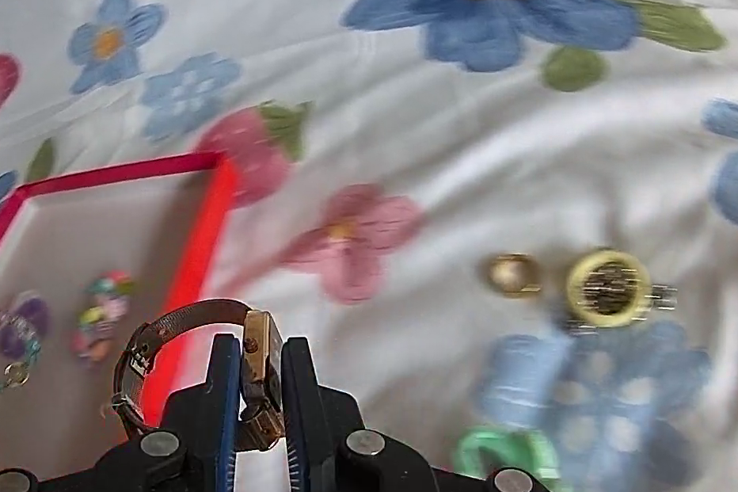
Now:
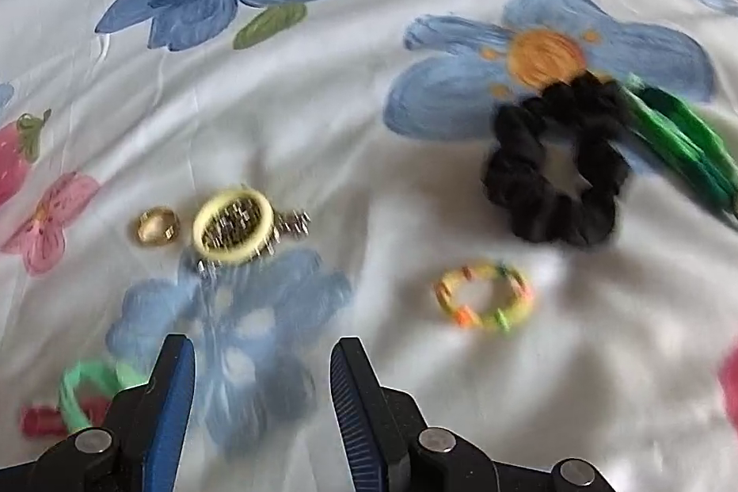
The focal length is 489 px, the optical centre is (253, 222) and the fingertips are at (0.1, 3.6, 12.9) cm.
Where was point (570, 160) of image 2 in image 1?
out of view
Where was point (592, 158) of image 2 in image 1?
out of view
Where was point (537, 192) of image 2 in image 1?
out of view
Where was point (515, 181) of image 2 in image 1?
out of view
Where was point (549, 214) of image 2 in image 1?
out of view
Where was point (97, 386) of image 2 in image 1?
[502, 457]
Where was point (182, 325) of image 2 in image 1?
[563, 387]
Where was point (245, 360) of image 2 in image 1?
[630, 426]
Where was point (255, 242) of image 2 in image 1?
[632, 310]
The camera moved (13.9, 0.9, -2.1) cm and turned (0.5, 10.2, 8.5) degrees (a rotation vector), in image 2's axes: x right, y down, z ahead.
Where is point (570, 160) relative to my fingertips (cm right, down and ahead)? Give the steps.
Match in image 1: out of view, so can't triangulate
Depth ≈ 15.6 cm
Right of the camera ≈ 12.0 cm
Down from the camera ≈ -2.4 cm
From the fingertips = (right, down, depth) − fingertips = (12.0, -2.4, 15.6) − (0.1, 3.6, 12.9) = (11.9, -6.0, 2.7) cm
If I closed now, would that point be between the fingertips? no
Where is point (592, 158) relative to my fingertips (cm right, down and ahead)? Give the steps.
Match in image 1: out of view, so can't triangulate
Depth ≈ 14.8 cm
Right of the camera ≈ 12.6 cm
Down from the camera ≈ -2.4 cm
From the fingertips = (right, down, depth) − fingertips = (12.6, -2.4, 14.8) − (0.1, 3.6, 12.9) = (12.5, -6.0, 1.9) cm
If I closed now, would that point be between the fingertips? no
